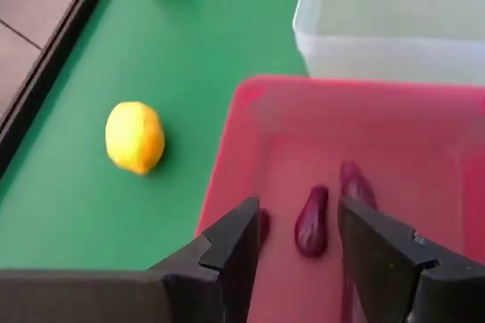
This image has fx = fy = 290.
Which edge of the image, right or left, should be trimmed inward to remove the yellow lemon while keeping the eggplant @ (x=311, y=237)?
left
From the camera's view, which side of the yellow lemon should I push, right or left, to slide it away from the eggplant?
right
